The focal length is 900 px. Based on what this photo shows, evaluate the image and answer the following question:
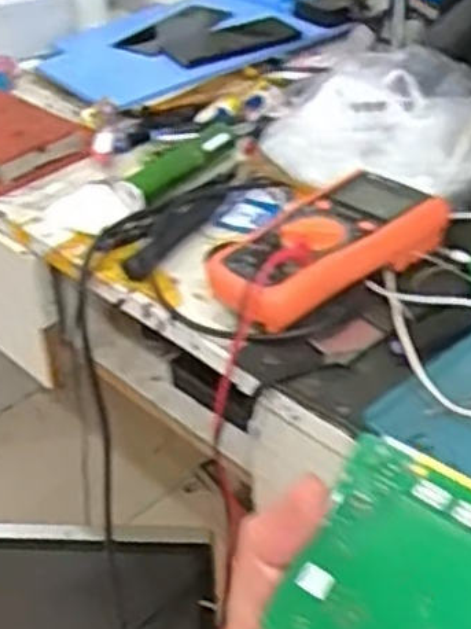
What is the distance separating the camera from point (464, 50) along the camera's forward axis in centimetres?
85.0

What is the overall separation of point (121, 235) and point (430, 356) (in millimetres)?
290

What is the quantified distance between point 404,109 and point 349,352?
29.9 centimetres

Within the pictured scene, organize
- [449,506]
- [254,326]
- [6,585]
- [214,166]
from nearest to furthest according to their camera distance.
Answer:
[449,506] < [254,326] < [214,166] < [6,585]

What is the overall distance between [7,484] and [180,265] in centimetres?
101.9

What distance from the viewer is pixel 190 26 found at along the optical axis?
47.31 inches

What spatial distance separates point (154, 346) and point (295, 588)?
0.59 m

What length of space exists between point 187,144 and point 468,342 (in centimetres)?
36.0

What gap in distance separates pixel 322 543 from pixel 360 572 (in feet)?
0.05

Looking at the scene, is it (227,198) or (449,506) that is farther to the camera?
(227,198)

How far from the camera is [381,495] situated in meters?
0.30

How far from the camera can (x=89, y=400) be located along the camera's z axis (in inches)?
35.21

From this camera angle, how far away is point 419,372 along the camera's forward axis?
23.53 inches

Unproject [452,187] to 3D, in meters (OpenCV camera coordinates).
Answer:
(0.175, -0.103, 0.751)

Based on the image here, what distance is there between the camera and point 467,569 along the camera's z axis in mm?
286

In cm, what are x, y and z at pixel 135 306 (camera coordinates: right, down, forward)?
(-8.1, -0.6, 71.6)

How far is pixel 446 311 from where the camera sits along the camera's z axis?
0.66 m

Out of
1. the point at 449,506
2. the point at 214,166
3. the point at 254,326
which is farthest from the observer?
the point at 214,166

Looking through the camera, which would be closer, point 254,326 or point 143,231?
point 254,326

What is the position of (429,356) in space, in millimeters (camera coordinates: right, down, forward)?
(128, 28, 615)

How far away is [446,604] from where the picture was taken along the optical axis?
28.5 cm

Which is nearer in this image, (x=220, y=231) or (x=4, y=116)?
(x=220, y=231)

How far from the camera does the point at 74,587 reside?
1.18 m
